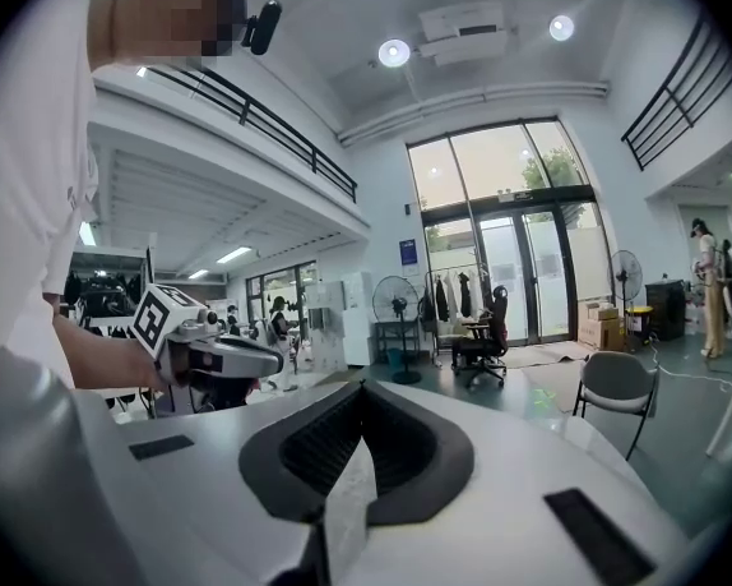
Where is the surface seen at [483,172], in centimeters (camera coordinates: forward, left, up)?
(306.7, -231.7, 232.2)

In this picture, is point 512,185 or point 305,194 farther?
point 512,185

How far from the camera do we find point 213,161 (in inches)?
45.47

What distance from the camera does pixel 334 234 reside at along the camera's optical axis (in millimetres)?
4033

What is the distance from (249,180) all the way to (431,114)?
147.94 inches

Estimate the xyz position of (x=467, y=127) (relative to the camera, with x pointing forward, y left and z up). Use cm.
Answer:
(311.9, -222.6, 357.9)

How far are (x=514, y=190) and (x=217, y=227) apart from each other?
5313 mm

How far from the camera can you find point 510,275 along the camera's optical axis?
9.715 ft

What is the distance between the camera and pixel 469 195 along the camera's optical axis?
10.468 ft

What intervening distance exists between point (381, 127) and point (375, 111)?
0.63m

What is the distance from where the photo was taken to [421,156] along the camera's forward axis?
3562mm

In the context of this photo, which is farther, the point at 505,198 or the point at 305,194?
the point at 505,198

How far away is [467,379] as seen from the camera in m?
2.21

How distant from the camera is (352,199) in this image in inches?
148.20

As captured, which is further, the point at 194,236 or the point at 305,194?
the point at 194,236

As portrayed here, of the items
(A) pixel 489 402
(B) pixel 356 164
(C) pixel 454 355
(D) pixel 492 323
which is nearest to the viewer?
(A) pixel 489 402

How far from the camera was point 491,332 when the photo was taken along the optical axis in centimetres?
208.7

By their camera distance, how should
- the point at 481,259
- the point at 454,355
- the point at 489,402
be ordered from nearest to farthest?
the point at 489,402
the point at 454,355
the point at 481,259

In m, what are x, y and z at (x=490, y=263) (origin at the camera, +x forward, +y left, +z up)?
(3.108, -2.227, 0.512)

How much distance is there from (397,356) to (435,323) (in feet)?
2.78

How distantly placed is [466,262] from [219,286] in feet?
21.66

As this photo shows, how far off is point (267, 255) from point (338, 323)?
287.0 cm

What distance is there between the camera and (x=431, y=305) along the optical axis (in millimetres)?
3212
